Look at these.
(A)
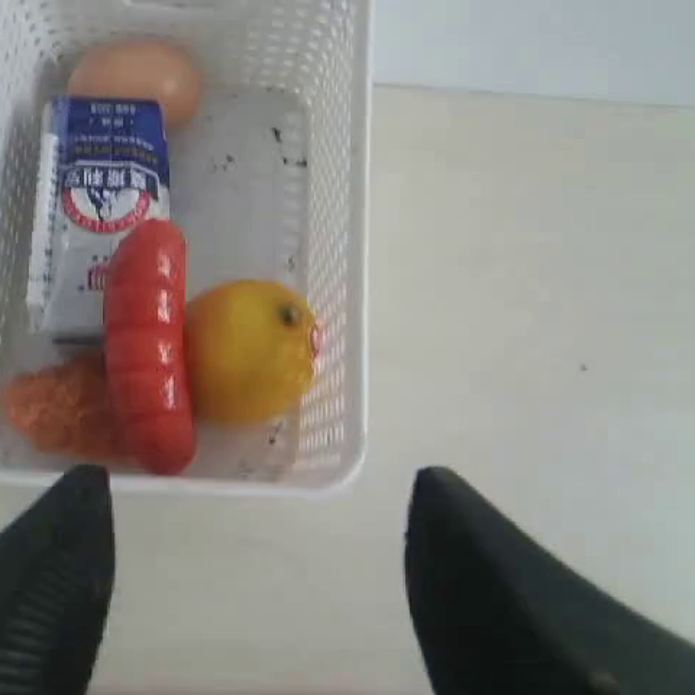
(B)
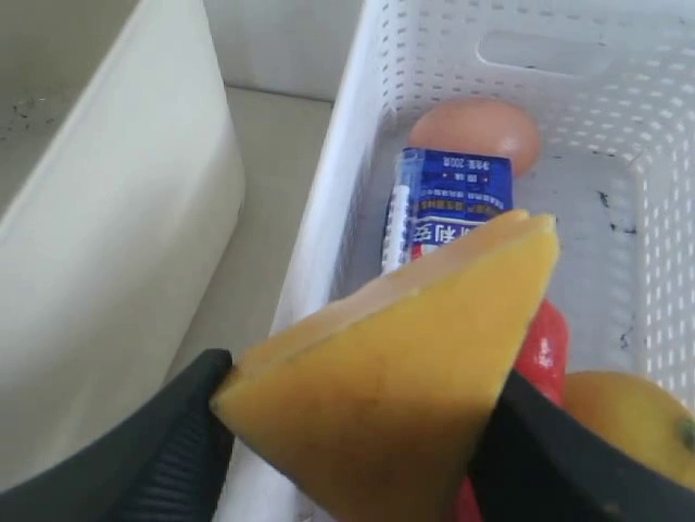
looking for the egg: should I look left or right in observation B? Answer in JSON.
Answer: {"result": "right"}
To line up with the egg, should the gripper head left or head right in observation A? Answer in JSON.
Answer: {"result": "left"}
